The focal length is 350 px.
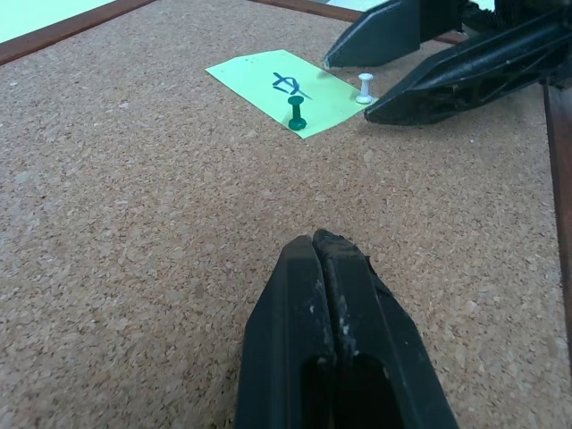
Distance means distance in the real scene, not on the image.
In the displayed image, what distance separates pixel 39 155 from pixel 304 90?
0.118 meters

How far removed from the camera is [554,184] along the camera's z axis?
135 millimetres

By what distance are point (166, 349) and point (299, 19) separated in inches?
9.17

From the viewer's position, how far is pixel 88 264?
0.327 ft

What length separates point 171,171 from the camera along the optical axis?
128 millimetres

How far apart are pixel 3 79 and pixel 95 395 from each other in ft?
0.544

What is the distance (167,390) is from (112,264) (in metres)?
0.040

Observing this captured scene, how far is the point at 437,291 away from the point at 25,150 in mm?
153

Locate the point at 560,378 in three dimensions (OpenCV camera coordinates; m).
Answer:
(0.068, 0.040, 0.086)

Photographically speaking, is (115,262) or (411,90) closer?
(115,262)

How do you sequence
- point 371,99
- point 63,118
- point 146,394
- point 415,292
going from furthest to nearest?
point 371,99 > point 63,118 > point 415,292 > point 146,394

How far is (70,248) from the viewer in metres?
0.103

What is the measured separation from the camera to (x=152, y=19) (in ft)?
0.742

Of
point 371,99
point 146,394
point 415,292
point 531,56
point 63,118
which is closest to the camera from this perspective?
point 146,394

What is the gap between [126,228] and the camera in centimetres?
10.9

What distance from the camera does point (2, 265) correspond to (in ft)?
0.320

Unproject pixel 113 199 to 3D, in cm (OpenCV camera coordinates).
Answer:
(-5.8, -0.6, 11.7)

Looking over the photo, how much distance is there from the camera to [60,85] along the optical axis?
165mm

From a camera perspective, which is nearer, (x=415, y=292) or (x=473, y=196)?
(x=415, y=292)

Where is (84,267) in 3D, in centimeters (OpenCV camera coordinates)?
(-5.7, 1.4, 9.9)

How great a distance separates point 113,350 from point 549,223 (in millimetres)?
142

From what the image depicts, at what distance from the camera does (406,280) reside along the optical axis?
0.337ft

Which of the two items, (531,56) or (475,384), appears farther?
(531,56)
